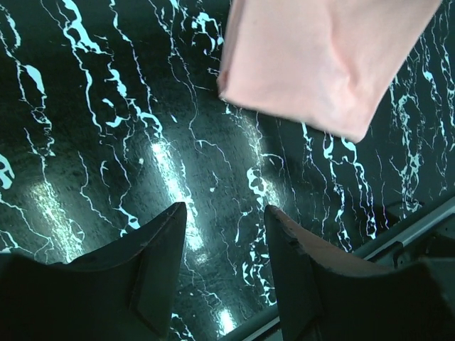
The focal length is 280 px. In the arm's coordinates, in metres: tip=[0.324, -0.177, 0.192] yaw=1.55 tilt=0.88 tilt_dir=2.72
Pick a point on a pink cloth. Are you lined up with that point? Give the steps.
Pink cloth: pixel (316, 63)
Going straight down, the gripper lands at: (158, 178)
Error right in the picture: about 0.199 m
Error up in the picture: about 0.146 m
Picture right, in the arm's axes = (cos(yaw), sin(yaw)) = (cos(1.55), sin(1.55)) = (0.021, 1.000)
Picture up, in the arm's axes = (-sin(yaw), cos(yaw)) = (-1.000, 0.021)
Move = error right * picture right + error up * picture up = 0.199 * (0.021, 1.000) + 0.146 * (-1.000, 0.021) = (-0.142, 0.202) m
Goal = tip + move = (0.324, -0.177) + (-0.142, 0.202) = (0.182, 0.025) m
Length of the move = sqrt((-0.142)^2 + 0.202^2) = 0.247 m
Lined up (within 0.02 m)? 0.247 >= 0.02, so no
